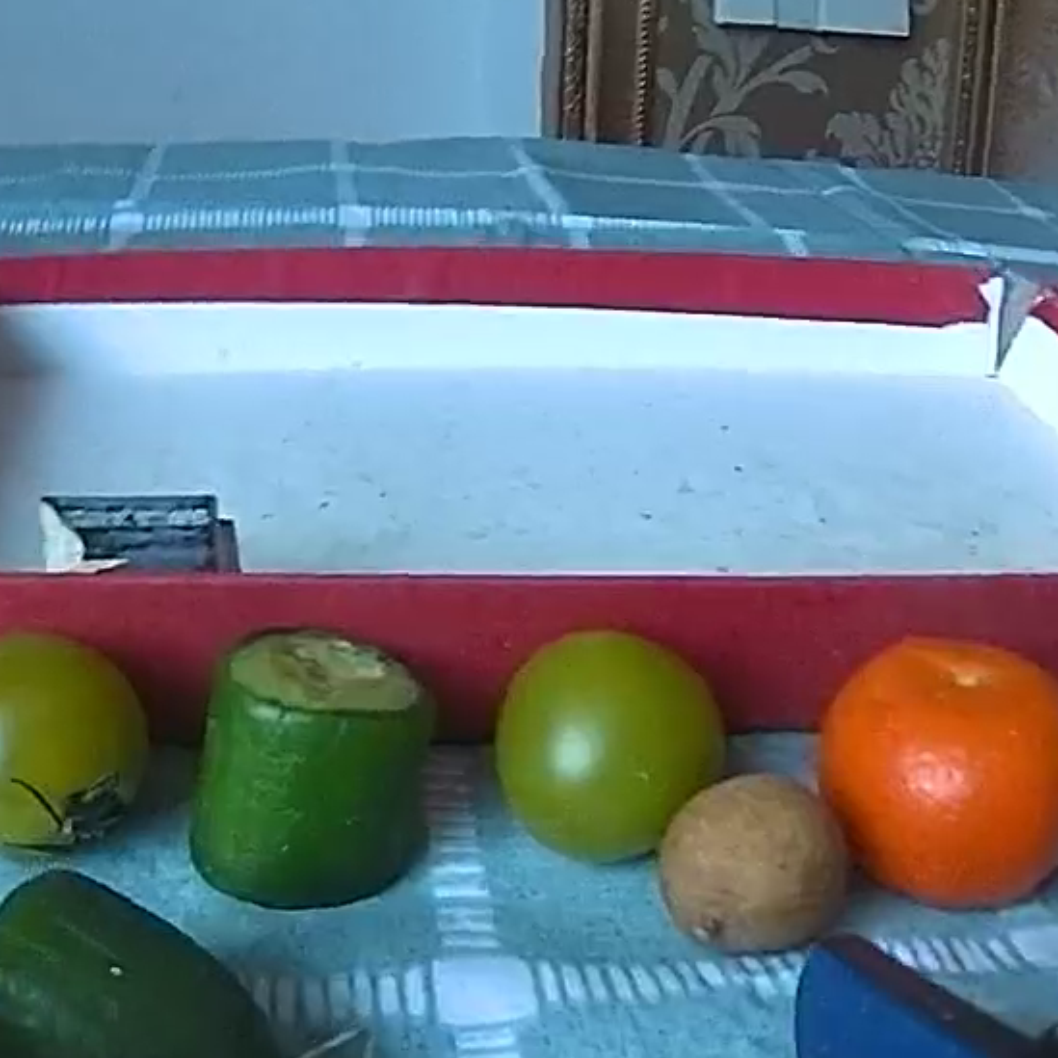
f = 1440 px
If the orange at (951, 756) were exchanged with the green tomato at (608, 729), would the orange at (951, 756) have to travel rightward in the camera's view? no
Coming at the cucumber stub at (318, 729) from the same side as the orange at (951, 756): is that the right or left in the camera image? right
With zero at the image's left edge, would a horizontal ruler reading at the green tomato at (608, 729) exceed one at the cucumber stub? yes
